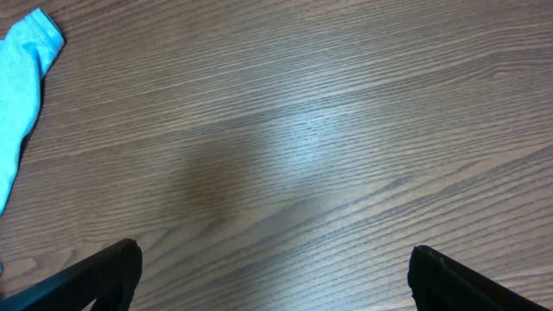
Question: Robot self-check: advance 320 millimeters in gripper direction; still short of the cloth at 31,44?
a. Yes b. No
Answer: b

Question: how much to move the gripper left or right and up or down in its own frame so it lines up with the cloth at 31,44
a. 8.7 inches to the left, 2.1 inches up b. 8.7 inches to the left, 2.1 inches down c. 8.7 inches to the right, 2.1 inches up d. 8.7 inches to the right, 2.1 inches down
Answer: a

